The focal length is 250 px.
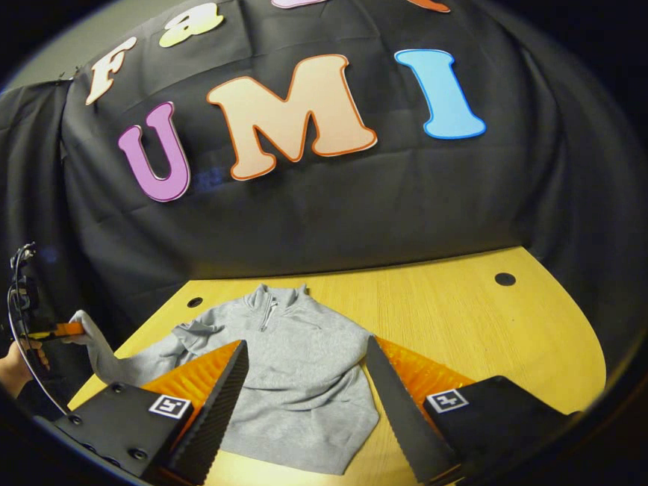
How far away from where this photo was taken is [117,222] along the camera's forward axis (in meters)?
0.601

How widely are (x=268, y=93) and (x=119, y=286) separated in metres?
0.957

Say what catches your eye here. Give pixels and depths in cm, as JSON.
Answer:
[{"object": "grey quarter-zip sweatshirt", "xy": [291, 366], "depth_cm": 33.5}, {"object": "counter", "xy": [470, 328], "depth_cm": 35.7}]

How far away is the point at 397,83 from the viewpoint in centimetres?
42.6

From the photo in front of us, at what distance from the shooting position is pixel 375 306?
1.630ft

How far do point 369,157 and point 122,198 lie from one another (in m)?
0.761

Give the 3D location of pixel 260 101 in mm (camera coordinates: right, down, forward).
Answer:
(-145, -388, 473)

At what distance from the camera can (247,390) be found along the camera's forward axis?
31.7 centimetres

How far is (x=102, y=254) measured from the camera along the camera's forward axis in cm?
63.9

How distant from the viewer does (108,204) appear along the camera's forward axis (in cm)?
56.7

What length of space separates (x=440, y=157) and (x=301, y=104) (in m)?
0.351

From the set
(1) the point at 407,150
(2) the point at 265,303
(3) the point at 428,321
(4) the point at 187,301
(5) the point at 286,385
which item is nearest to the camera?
(5) the point at 286,385

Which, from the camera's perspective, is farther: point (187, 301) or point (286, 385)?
point (187, 301)

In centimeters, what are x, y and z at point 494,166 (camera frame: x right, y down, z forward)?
(42.8, -21.5, 45.7)

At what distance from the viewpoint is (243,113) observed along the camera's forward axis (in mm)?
486

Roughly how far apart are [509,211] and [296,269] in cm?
62.9

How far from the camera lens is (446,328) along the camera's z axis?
382 millimetres

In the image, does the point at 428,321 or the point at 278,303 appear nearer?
the point at 428,321
